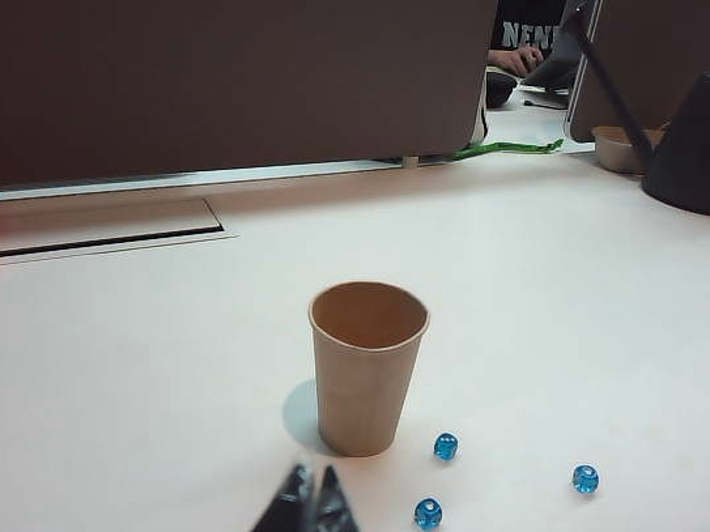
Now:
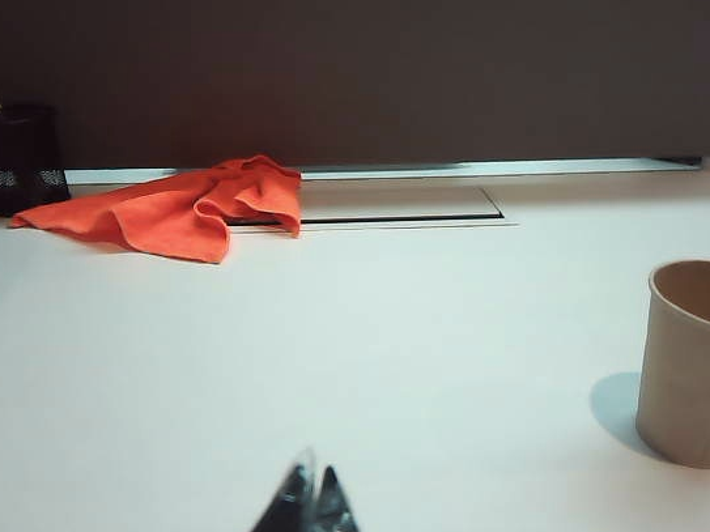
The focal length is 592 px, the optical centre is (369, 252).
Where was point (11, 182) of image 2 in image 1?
out of view
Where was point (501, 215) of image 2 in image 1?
[221, 227]
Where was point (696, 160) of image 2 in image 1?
[398, 159]
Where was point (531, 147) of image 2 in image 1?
[250, 155]
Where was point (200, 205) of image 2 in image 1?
out of view
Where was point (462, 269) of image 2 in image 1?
[176, 292]
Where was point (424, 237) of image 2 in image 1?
[138, 259]
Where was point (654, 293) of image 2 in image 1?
[311, 321]
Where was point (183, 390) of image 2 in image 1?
out of view
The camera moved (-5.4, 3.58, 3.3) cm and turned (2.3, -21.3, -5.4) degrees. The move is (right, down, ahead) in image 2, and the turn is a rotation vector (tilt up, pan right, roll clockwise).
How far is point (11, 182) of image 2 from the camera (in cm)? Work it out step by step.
Same point in image 1: out of view, so can't triangulate
Depth by eye ≈ 62.4 cm
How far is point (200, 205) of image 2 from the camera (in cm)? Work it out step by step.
Same point in image 1: out of view, so can't triangulate
Depth by eye ≈ 59.7 cm
